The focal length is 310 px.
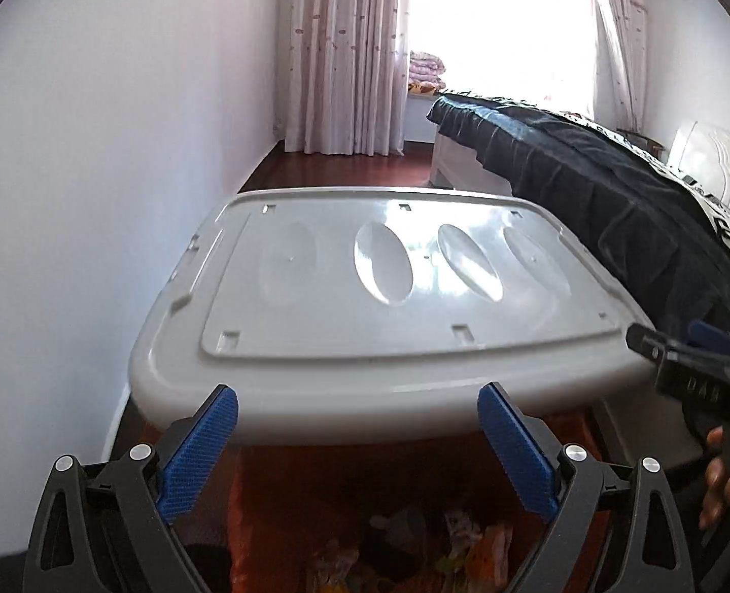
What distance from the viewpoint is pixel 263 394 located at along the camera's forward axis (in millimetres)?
231

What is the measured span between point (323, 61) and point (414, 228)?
1.799 meters

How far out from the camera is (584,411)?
27.6 centimetres

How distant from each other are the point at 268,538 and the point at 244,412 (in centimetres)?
13.2

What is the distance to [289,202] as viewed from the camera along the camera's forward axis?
51.4 centimetres

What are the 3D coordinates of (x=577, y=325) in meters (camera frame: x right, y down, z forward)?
(0.263, 0.034, 0.320)

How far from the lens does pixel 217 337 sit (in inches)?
10.93

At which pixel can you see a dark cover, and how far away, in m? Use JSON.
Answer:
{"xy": [611, 188], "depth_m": 0.427}

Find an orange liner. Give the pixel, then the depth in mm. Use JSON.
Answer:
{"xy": [281, 487], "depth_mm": 259}

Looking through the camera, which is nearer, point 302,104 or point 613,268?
point 613,268

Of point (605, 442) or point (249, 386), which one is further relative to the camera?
point (605, 442)

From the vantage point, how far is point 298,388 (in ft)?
0.801

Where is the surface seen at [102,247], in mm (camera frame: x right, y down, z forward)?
(-492, -97, 427)

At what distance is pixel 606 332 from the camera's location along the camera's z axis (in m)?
0.313

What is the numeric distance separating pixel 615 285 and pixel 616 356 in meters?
0.179

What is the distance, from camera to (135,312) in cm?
54.9

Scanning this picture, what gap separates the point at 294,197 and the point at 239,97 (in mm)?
978

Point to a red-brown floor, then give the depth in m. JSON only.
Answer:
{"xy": [347, 170], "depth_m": 1.787}

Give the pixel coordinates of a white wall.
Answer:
(78, 203)

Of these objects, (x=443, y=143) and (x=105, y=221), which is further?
(x=443, y=143)

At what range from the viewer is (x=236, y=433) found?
0.698 feet
